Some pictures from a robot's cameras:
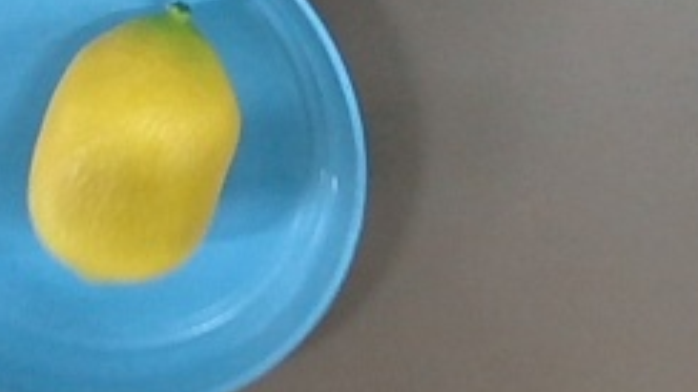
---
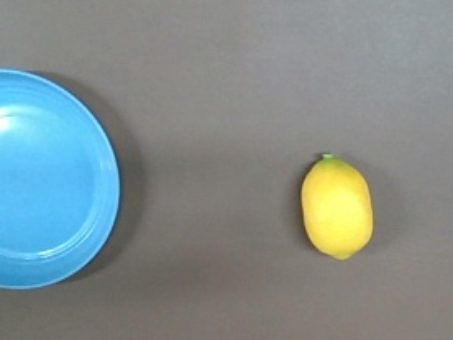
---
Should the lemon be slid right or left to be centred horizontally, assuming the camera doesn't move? left
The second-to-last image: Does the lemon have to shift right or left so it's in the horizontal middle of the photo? right
